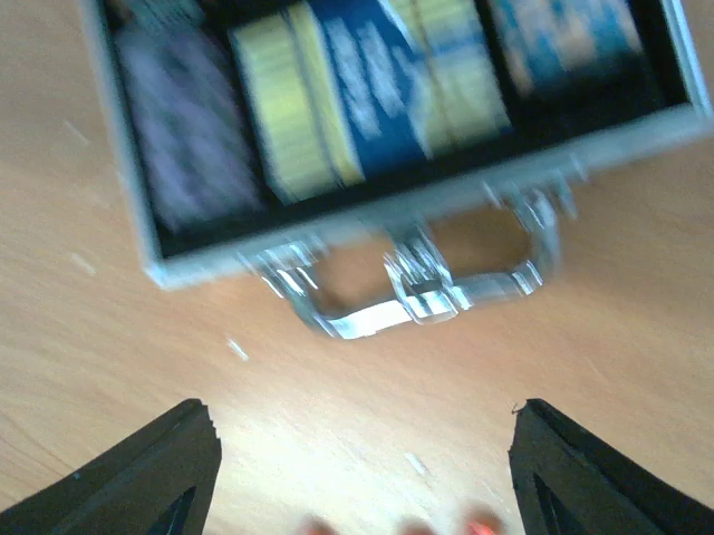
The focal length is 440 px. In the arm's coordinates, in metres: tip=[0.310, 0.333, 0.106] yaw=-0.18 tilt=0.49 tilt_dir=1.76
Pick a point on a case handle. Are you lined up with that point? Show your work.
Case handle: pixel (427, 295)
Going straight down, the gripper lands at: (405, 347)
Error right in the image ≈ 0.011 m
Error up in the image ≈ 0.023 m
Image right, in the arm's axes = (cos(yaw), sin(yaw)) = (cos(-0.18), sin(-0.18)) = (0.984, -0.179)
Image up, in the arm's axes = (-sin(yaw), cos(yaw)) = (0.179, 0.984)
Move = error right × image right + error up × image up = 0.011 × (0.984, -0.179) + 0.023 × (0.179, 0.984) = (0.015, 0.021) m
Target = tip + move = (0.310, 0.333) + (0.015, 0.021) = (0.325, 0.354) m
Distance to move = √(0.015² + 0.021²) = 0.026 m
Lined up (within 0.02 m)? 0.026 ≥ 0.02, so no
